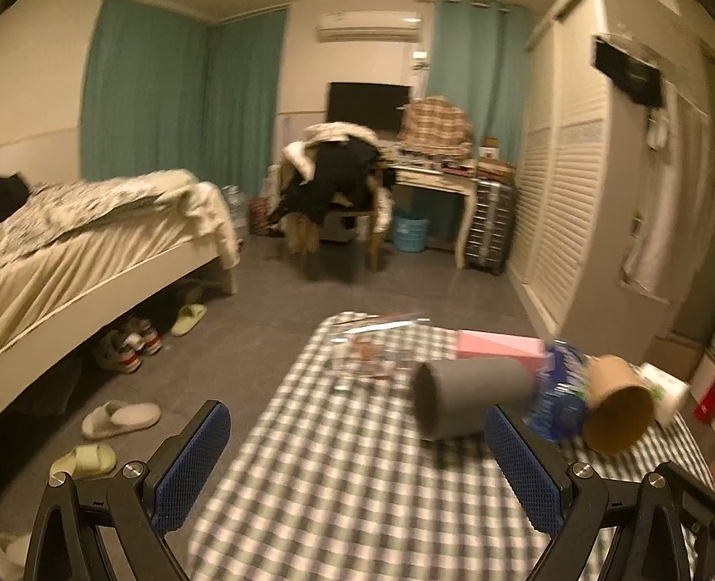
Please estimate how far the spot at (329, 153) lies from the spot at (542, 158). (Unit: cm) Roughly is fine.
139 cm
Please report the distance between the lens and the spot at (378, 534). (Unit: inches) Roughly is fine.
6 in
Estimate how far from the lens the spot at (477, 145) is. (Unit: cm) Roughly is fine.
228 cm
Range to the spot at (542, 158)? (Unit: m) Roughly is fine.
1.68 m
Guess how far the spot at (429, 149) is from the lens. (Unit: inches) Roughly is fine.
88 in
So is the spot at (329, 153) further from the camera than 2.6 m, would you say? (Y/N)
N
